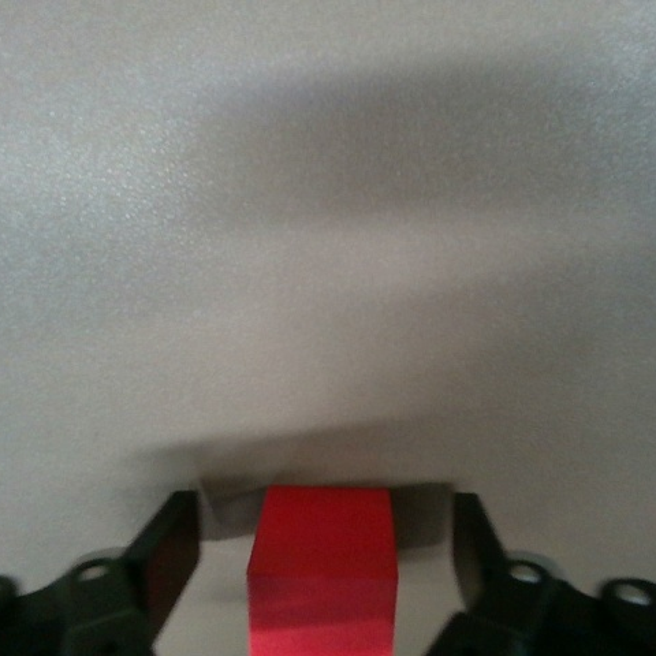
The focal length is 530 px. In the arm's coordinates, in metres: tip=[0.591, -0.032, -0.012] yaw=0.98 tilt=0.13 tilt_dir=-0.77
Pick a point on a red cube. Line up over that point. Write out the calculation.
Red cube: at (324, 561)
Going straight down, the gripper lands at: (326, 534)
Offset right in the picture ≈ 0.003 m
Offset up in the picture ≈ 0.015 m (as if seen from straight overhead; perspective puts the point's pixel below the landing spot)
Picture right, in the arm's axes = (cos(yaw), sin(yaw)) = (cos(0.98), sin(0.98)) = (0.557, 0.830)
Picture up, in the arm's axes = (-sin(yaw), cos(yaw)) = (-0.830, 0.557)
Move = offset right × picture right + offset up × picture up = 0.003 × (0.557, 0.830) + 0.015 × (-0.830, 0.557) = (-0.011, 0.011) m
Goal = tip + move = (0.591, -0.032) + (-0.011, 0.011) = (0.580, -0.021) m
Length of the move = √((-0.011)² + 0.011²) = 0.016 m
Already lined up (within 0.02 m)? 0.016 < 0.02, so yes
